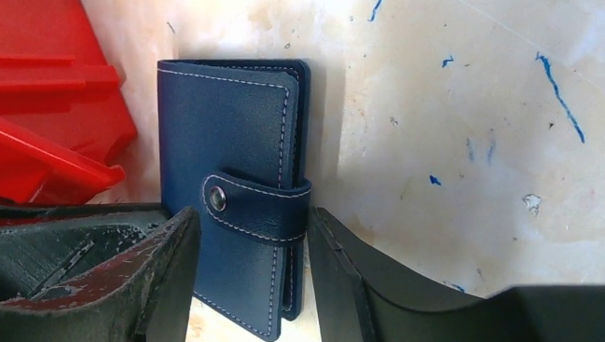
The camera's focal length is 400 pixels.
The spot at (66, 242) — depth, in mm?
163

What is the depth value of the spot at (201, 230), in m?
0.167

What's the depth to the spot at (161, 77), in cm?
16.7

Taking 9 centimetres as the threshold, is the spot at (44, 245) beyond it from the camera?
Yes.

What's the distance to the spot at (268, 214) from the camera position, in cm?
14.4

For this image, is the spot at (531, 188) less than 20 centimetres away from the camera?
Yes.

